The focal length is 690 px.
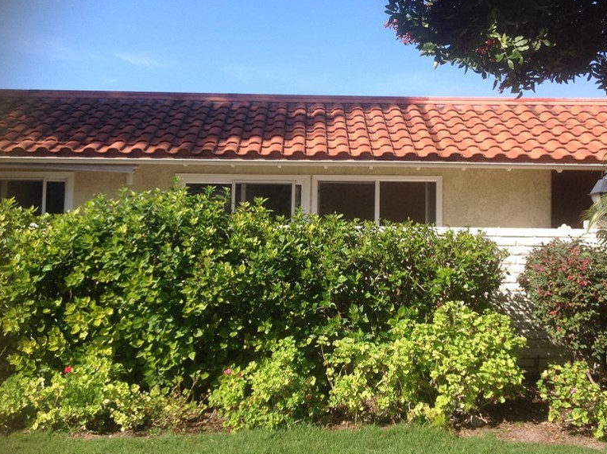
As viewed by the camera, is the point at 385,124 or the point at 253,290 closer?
the point at 253,290

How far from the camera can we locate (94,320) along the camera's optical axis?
6.52 m

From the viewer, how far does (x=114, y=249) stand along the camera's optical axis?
21.4 feet

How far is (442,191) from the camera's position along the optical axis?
34.0ft

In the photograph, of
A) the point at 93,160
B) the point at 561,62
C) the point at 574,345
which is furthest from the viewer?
the point at 93,160

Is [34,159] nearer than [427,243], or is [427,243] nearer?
[427,243]

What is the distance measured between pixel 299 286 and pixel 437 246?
145 centimetres

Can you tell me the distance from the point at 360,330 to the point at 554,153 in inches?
187

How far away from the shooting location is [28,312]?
6.48 meters

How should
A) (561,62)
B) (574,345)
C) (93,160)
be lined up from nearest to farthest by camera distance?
(561,62) < (574,345) < (93,160)

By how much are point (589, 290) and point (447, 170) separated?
4.41 metres

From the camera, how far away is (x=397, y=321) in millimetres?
6596

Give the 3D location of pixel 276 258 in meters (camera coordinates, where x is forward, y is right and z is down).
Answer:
(6.59, -0.26, 0.30)

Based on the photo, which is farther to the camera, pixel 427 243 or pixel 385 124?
pixel 385 124

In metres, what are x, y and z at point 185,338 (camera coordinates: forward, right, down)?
(6.51, -1.10, 1.03)

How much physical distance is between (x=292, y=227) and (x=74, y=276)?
2097 mm

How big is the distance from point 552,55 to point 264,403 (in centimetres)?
376

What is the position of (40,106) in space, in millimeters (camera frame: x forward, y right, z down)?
(11918, -4514, -2078)

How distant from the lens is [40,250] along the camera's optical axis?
6.56 m

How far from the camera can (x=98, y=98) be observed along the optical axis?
504 inches

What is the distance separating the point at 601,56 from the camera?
5.22m

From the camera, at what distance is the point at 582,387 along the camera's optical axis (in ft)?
19.4

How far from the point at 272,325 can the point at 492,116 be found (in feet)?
21.8
